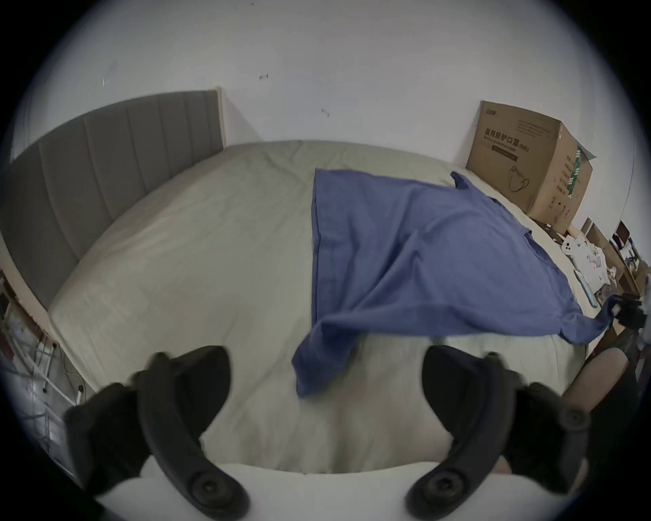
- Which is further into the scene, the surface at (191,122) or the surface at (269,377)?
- The surface at (191,122).
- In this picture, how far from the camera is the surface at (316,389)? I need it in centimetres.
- 12.9 cm.
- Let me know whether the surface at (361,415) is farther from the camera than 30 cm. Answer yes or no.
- No.
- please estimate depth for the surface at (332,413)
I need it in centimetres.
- 11.7 cm.
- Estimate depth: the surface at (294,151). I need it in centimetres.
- 68.7 cm.
